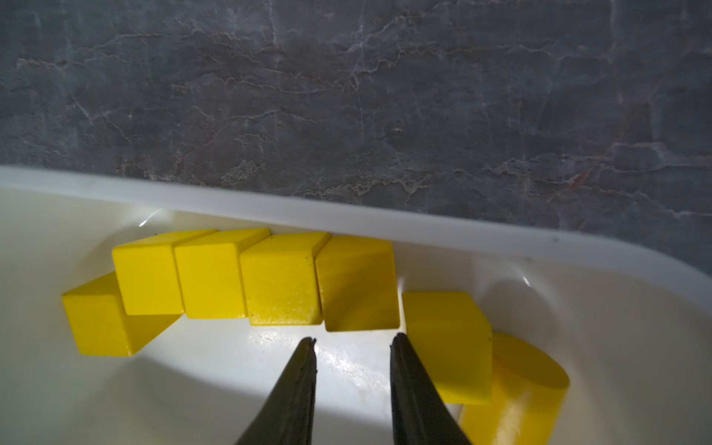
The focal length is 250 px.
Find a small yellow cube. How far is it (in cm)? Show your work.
Pixel: (278, 261)
Edge pixels: (243, 280), (316, 278)
Apparent span = √((316 - 243)² + (280 - 278)²) = 73 px
Real span ≈ 3.1 cm
Distance from the camera = focal length · real span / apparent span = 250 · 3.1 / 73 = 10.6 cm
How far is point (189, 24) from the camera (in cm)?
12.4
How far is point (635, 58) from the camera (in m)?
0.100
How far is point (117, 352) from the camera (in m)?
0.115
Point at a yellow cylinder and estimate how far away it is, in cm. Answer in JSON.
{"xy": [530, 381], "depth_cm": 9.7}
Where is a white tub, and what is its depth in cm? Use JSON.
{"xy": [208, 377], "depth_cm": 14.6}
